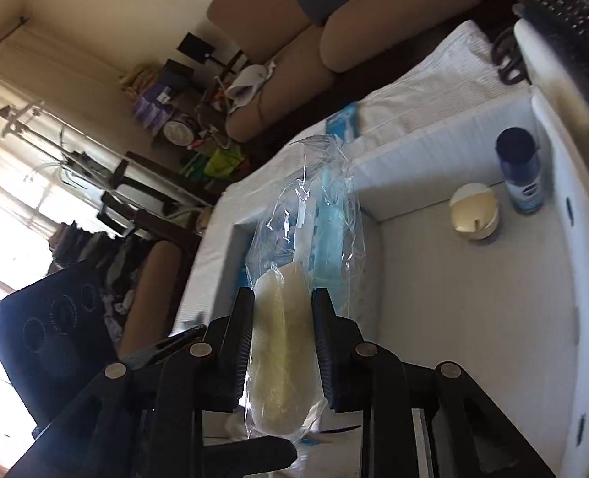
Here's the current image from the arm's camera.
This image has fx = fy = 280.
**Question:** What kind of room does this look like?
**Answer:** A cluttered living room

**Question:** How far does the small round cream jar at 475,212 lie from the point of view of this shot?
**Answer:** Estimated at 18.9 cm.

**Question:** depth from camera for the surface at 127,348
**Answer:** I'd estimate 95.8 cm.

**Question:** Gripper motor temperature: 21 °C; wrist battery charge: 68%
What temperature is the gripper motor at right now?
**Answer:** The gripper motor is at 21 °C.

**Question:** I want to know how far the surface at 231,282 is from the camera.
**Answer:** I'd say 36.4 cm.

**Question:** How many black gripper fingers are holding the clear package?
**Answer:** Two

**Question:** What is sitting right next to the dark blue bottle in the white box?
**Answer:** A small round cream-coloured jar

